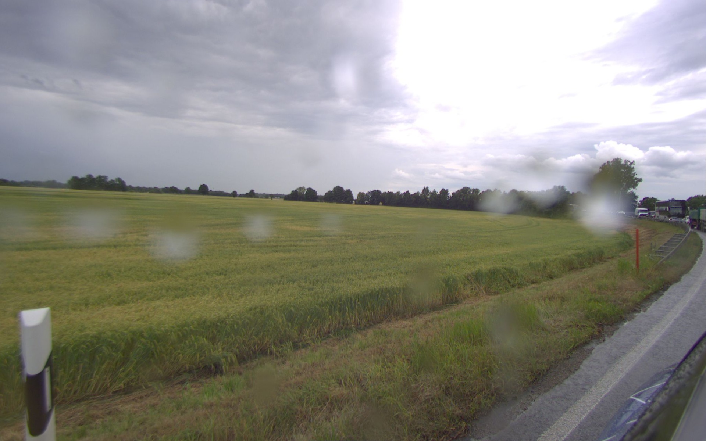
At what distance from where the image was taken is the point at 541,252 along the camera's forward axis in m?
18.5

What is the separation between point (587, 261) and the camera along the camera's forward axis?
697 inches

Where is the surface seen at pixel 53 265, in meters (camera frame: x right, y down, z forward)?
(-8.51, 1.38, 10.55)

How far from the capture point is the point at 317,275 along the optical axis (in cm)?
1006

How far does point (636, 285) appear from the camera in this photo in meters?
7.58

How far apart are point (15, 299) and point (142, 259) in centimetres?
503

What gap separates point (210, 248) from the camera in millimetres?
15841

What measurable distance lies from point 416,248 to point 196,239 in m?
11.3

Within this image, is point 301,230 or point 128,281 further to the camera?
point 301,230

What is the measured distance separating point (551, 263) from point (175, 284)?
47.6 ft

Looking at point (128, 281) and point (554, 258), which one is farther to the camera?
point (554, 258)

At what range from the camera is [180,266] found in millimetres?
11044

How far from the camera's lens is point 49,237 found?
56.1ft

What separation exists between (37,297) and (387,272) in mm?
8375

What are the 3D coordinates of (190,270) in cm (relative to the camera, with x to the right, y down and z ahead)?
(-460, 153, 1063)

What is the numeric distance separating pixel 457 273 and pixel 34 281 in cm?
1115

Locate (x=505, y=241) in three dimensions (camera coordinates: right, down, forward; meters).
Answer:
(11.22, 1.72, 26.00)

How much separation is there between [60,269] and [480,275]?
12064 millimetres

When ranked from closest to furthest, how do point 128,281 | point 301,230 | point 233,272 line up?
1. point 128,281
2. point 233,272
3. point 301,230

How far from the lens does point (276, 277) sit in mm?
10040

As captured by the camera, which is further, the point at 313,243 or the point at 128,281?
the point at 313,243

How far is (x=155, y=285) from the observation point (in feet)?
28.6

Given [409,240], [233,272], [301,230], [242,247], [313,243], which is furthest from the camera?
[301,230]
